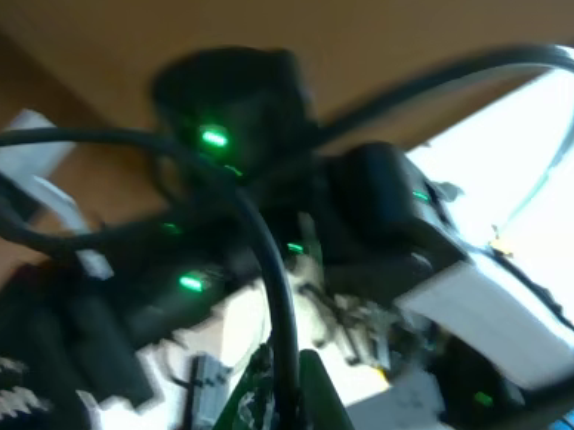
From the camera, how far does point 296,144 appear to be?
8.21 inches

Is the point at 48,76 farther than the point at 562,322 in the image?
Yes

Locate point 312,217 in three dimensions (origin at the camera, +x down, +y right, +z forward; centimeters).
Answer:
(0.1, 1.3, 24.2)

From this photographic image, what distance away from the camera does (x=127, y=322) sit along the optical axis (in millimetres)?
224

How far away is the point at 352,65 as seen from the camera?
787mm

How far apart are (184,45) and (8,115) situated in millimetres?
279

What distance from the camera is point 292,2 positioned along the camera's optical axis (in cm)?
72.2

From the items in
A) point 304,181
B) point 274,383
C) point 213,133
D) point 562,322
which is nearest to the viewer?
point 274,383

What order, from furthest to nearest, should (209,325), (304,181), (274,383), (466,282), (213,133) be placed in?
1. (209,325)
2. (466,282)
3. (304,181)
4. (213,133)
5. (274,383)

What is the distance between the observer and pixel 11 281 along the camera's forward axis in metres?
0.242

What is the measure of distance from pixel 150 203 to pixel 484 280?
660mm

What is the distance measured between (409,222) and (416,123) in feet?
2.225

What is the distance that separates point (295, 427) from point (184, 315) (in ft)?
0.580

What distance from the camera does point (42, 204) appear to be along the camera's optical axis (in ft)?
0.705

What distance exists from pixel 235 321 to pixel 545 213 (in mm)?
2652

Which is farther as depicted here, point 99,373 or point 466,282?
point 466,282

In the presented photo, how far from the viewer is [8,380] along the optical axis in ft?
0.680

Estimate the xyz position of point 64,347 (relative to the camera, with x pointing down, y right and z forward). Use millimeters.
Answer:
(57, -96, 208)

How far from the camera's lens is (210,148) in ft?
0.643

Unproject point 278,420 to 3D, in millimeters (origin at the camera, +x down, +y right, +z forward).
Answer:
(29, -1, 68)

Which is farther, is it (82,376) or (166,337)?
(166,337)

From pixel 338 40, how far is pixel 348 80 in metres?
0.072

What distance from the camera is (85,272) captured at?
8.91 inches
